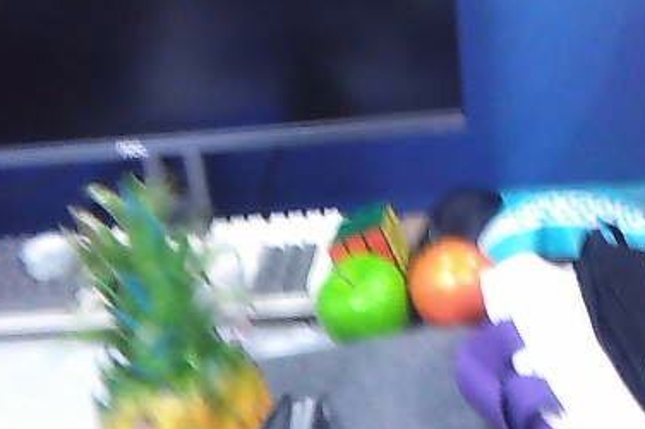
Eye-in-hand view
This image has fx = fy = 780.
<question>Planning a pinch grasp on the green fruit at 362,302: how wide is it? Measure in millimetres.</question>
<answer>approximately 77 millimetres</answer>
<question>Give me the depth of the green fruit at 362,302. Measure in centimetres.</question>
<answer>approximately 65.3 centimetres</answer>
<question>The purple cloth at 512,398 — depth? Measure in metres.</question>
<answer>approximately 0.486 metres</answer>
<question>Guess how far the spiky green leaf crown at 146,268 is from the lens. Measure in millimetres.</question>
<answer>approximately 413 millimetres</answer>
